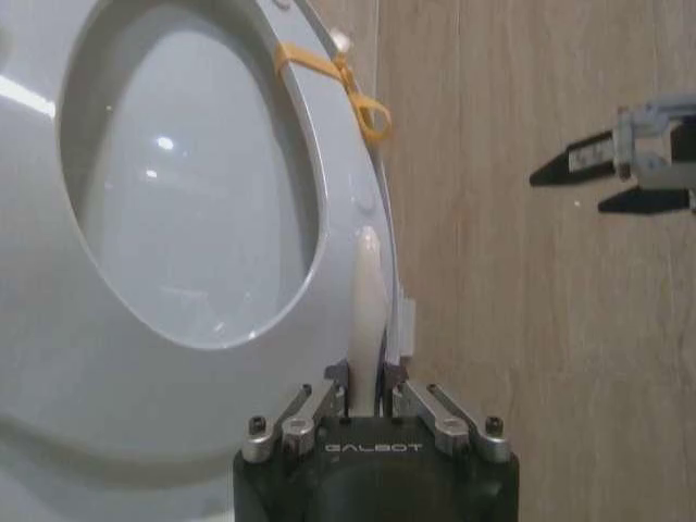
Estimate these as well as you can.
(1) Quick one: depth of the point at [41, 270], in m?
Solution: 0.214 m
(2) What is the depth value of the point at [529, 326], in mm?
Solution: 540 mm
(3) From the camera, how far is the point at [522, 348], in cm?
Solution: 54.2 cm
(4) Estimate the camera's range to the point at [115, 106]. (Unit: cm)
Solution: 32.0 cm
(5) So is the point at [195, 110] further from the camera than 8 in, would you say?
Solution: yes
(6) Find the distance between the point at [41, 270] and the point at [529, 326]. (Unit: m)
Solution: 0.568 m
